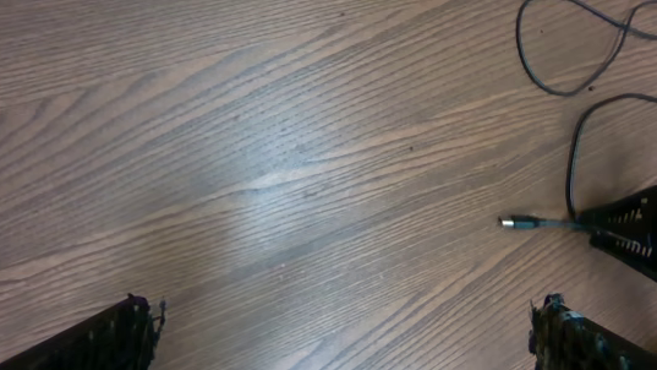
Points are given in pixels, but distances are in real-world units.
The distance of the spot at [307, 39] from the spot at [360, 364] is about thirty-two centimetres.
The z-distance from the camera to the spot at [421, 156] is forty-one centimetres.
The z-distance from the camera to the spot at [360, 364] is thirty-eight centimetres.
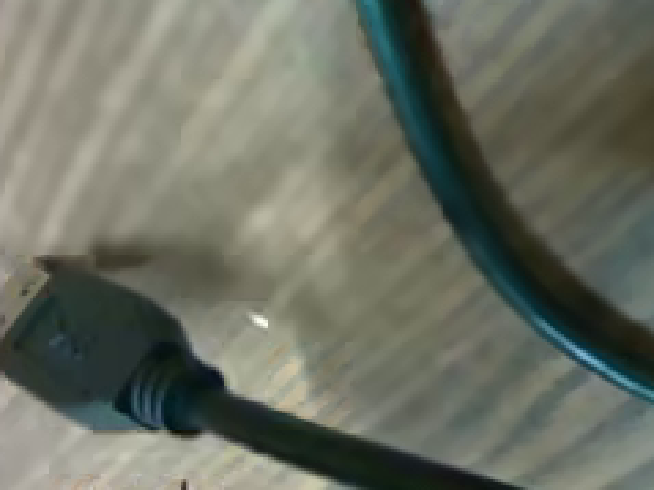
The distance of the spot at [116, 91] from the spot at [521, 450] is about seven centimetres.
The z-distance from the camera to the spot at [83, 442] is sixteen centimetres.
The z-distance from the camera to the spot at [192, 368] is eleven centimetres.
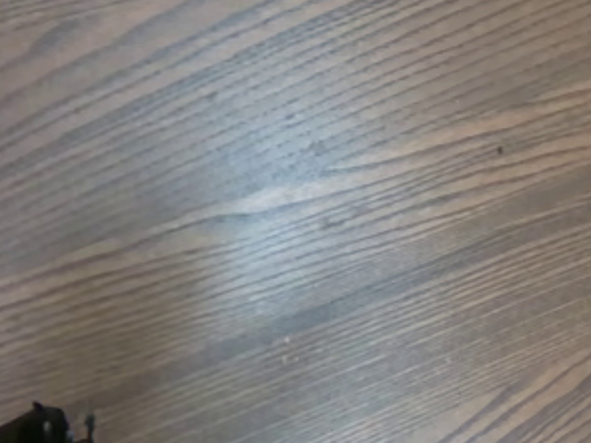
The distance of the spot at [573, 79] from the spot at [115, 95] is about twenty-eight centimetres.
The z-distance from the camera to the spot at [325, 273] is thirty-eight centimetres.
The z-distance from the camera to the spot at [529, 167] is forty centimetres.
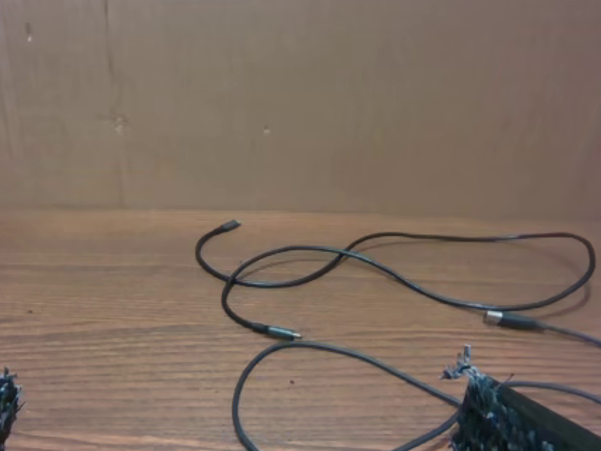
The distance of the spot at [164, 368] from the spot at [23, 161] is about forty-one centimetres.
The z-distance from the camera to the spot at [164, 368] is thirty-five centimetres.
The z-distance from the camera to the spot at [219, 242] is fifty-four centimetres.
